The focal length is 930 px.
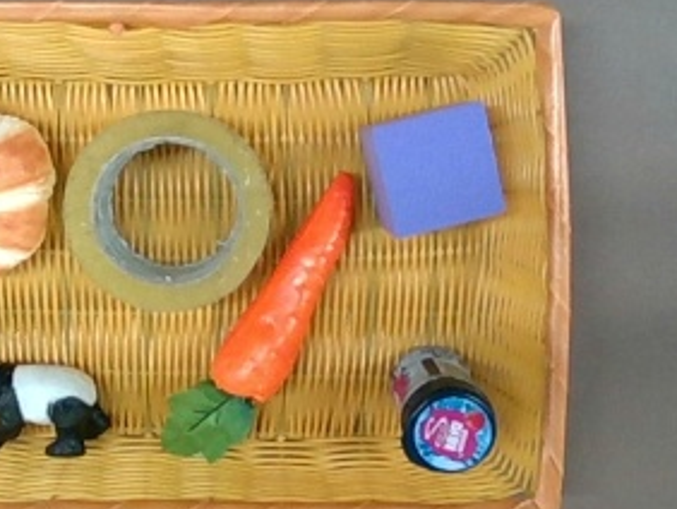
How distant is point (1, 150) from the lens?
49.0 cm

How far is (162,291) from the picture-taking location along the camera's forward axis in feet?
1.66

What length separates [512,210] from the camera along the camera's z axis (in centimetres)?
52.6

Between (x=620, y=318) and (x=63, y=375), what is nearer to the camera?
(x=63, y=375)

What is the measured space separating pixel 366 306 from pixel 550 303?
11.2cm

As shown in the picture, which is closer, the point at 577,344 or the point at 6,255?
the point at 6,255

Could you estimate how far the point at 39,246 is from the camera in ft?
1.78

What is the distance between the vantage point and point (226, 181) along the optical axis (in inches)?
21.59

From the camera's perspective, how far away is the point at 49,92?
534 mm

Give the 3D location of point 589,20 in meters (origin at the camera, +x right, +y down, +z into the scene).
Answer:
(0.147, -0.137, 0.553)

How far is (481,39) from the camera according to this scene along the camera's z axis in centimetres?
50.5

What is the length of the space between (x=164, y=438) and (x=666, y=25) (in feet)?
1.24

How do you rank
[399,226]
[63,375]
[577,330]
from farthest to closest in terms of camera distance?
[577,330], [63,375], [399,226]

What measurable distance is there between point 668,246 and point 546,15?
0.17 meters

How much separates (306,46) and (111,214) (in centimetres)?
14.9

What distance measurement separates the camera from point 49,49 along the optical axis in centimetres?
50.0

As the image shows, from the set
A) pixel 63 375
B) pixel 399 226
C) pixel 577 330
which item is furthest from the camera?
pixel 577 330

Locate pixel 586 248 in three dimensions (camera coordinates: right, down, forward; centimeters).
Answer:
(14.9, -0.4, 57.2)

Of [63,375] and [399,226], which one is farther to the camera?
[63,375]

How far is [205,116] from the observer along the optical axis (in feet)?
1.62

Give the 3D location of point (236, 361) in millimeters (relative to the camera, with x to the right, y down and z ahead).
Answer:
(-58, 60, 525)

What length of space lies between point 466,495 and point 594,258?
0.16 meters

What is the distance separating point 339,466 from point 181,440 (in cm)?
9.5
